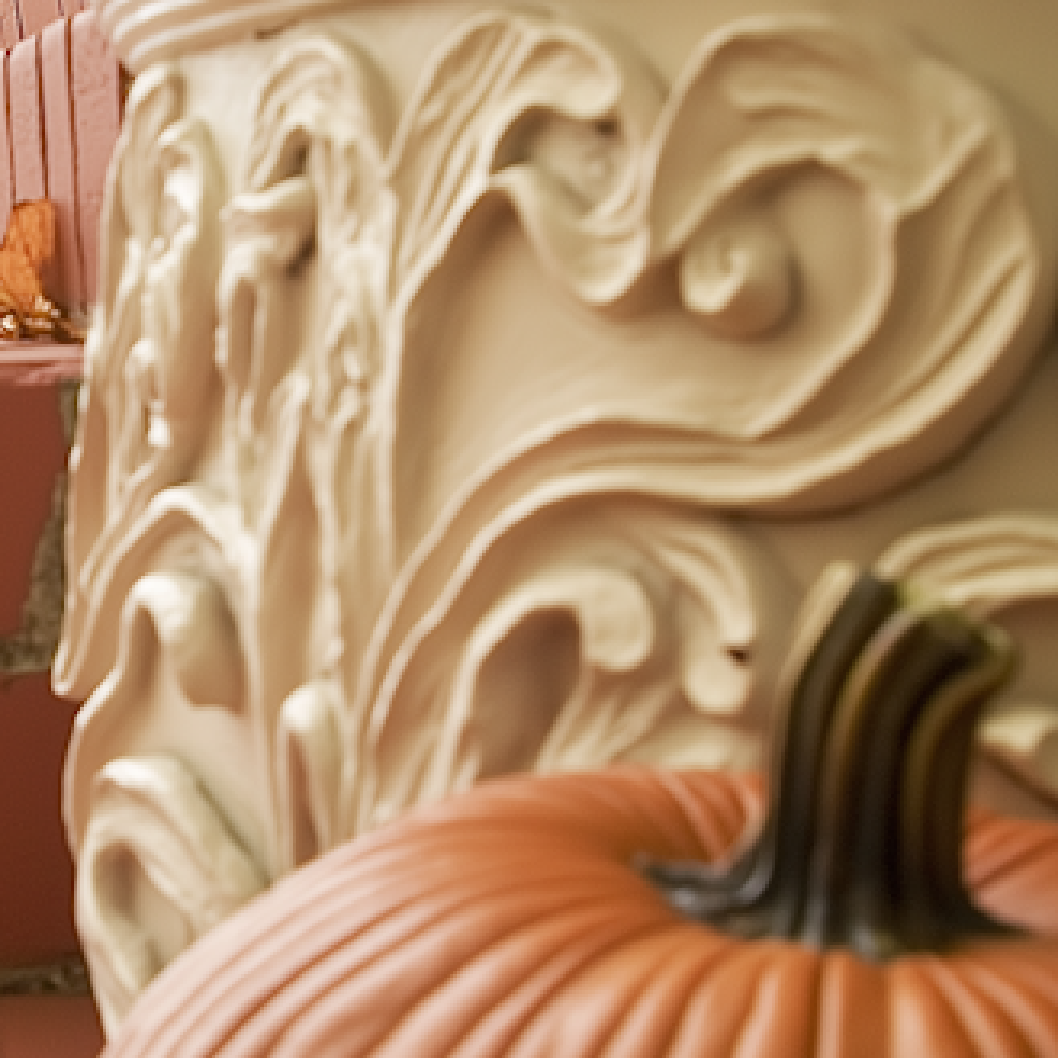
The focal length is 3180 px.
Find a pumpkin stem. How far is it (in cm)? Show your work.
Pixel: (863, 779)
Endpoints: (808, 943), (921, 596)
Size in the image = √((921 − 808)² + (943 − 596)²) = 365 px
Real size ≈ 10.7 cm
Distance = focal length × real size / size in the image = 3180 × 10.7 / 365 = 93.2 cm
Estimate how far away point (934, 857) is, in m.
0.935
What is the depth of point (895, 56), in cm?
99.1
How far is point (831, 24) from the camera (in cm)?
99.5
